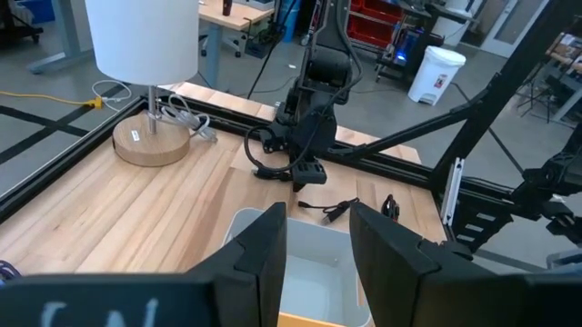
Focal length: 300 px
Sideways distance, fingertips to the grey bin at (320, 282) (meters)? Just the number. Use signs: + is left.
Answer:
-0.031
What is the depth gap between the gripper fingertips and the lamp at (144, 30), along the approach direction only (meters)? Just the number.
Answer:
0.353
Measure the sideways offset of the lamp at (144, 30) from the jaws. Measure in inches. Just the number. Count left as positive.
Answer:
8.7
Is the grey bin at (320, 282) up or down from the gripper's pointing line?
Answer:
down
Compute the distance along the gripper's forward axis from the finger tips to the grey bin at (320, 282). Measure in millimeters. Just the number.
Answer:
270
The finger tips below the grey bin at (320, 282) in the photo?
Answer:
no
